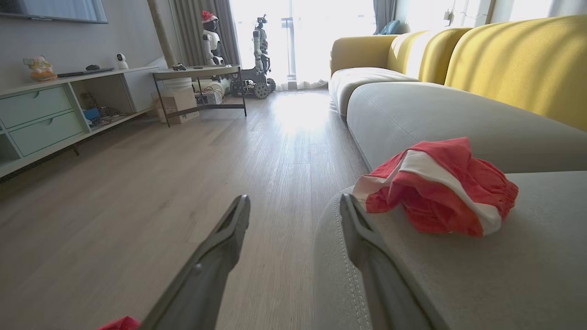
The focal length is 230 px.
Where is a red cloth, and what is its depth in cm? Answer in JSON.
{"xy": [455, 194], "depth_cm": 22.0}
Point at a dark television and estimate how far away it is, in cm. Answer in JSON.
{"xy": [56, 12], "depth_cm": 150.7}
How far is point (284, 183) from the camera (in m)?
1.110
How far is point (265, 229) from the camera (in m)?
0.834
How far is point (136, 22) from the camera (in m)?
2.344
